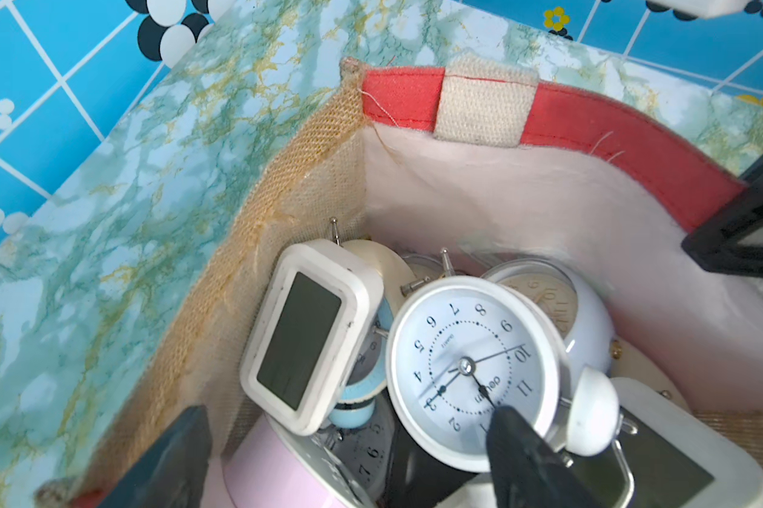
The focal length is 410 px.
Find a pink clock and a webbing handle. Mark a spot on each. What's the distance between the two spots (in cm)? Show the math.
Pink clock: pixel (292, 505), depth ≈ 19.9 cm
Webbing handle: pixel (481, 104), depth ≈ 18.0 cm
Offset in the image plane ≈ 19.9 cm
Depth offset = 19.9 - 18.0 = 1.9 cm
Distance = √(offset in the image plane² + depth offset²) = √(19.9² + 1.9²) = 20.0 cm
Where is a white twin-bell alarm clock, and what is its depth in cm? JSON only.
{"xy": [473, 365], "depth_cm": 19.5}
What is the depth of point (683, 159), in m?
0.160
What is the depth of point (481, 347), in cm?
19.7
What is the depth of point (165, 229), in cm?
42.0
